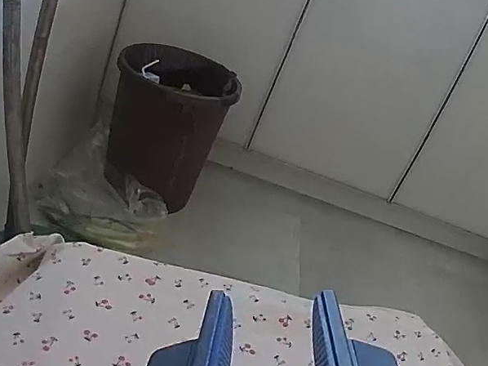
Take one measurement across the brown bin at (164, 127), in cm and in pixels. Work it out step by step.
Physical span ≈ 21.5 cm
Edge pixels: (114, 102), (211, 145)
Span in the image = √((211 - 114)² + (145 - 102)²) = 106 px
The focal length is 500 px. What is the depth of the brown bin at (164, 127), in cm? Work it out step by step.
Distance from the camera = focal length × physical span / span in the image = 500 × 21.5 / 106 = 101.4 cm
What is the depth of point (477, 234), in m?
1.378
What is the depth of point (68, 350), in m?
0.415
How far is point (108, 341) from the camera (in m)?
0.441
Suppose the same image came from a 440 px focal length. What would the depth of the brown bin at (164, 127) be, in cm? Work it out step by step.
Distance from the camera = focal length × physical span / span in the image = 440 × 21.5 / 106 = 89.2 cm
